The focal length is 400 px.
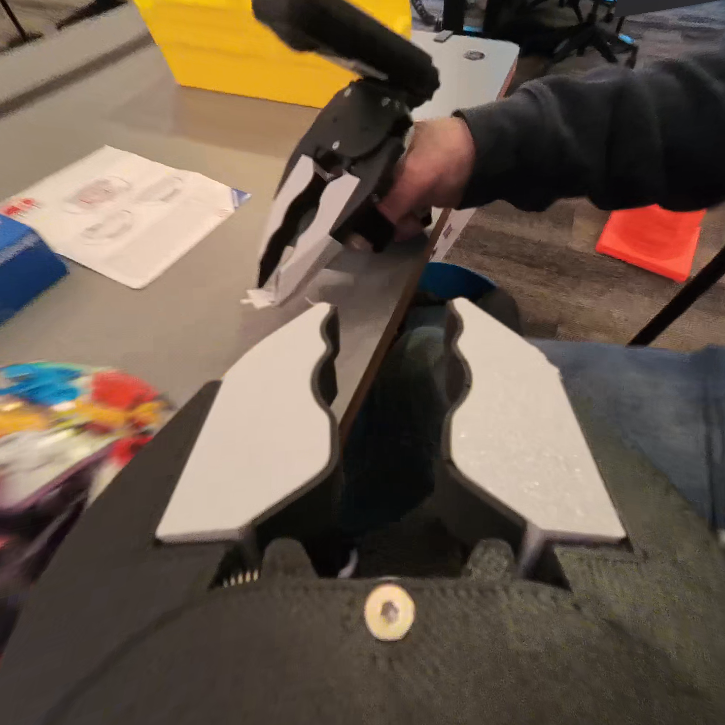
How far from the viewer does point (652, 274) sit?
4.038 feet

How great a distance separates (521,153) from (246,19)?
1.227 feet

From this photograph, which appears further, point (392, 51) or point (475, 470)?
point (392, 51)

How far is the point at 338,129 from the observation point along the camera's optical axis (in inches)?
10.45

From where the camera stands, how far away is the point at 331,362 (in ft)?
0.330

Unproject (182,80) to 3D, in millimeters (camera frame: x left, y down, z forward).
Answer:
(245, -388, 543)

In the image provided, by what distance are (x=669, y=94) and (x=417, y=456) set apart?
32.7 cm

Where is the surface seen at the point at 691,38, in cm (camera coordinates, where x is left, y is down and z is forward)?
(-212.2, -208.5, 226.4)

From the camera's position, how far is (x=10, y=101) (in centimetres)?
54.3

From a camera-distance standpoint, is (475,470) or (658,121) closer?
(475,470)

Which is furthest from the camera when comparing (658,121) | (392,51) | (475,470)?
(658,121)

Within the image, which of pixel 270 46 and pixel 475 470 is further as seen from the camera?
pixel 270 46

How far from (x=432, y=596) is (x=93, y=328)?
0.346 m

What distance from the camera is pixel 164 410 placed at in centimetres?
17.2

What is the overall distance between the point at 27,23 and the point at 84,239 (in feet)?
12.326

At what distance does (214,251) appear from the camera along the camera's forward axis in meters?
0.362

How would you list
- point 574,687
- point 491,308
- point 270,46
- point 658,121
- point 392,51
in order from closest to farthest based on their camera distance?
1. point 574,687
2. point 392,51
3. point 658,121
4. point 270,46
5. point 491,308

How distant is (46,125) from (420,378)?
554 mm

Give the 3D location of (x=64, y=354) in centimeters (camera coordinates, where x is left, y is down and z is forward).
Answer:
(21.4, -0.7, 30.7)

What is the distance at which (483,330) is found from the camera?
10.6 centimetres

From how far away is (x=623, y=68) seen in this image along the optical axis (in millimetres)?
261

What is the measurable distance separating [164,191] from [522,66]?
2468 mm

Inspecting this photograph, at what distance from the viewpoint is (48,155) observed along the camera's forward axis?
18.24 inches
